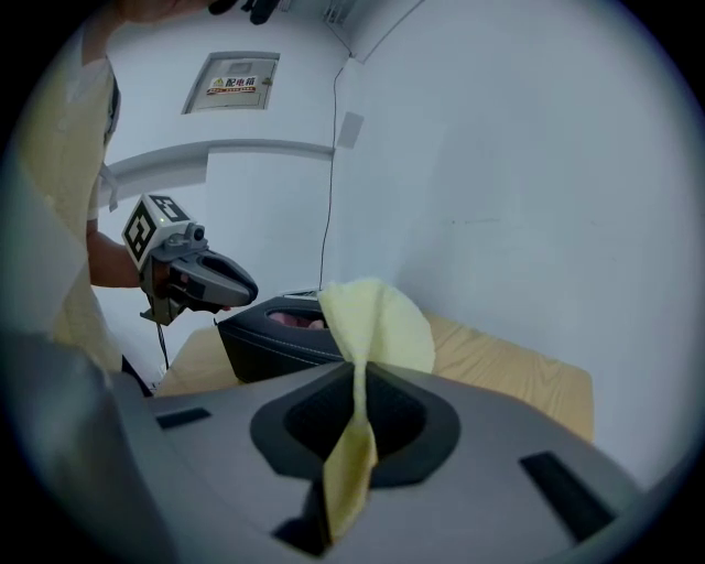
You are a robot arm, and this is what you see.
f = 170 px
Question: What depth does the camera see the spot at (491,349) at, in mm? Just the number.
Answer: 253

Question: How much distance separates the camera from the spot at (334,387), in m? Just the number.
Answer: 0.078

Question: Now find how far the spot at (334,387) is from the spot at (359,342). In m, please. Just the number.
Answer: 0.035

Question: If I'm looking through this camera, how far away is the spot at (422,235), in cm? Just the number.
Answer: 50.3

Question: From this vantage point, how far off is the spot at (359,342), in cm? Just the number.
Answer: 10.7

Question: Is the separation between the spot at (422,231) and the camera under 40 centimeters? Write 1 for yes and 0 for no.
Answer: 0

